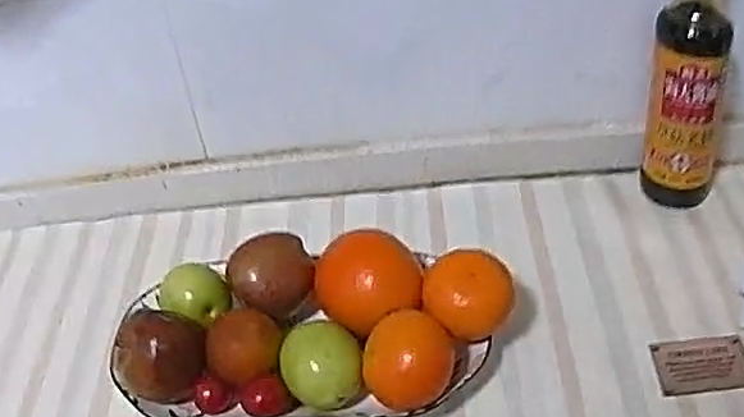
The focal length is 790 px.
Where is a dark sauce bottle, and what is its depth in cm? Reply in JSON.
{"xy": [695, 37], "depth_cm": 54.2}
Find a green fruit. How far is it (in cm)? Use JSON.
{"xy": [318, 354], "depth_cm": 50.4}
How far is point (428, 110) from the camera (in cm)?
66.3
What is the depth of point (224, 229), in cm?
68.7
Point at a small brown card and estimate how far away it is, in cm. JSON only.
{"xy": [688, 366], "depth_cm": 53.1}
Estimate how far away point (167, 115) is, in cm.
65.7
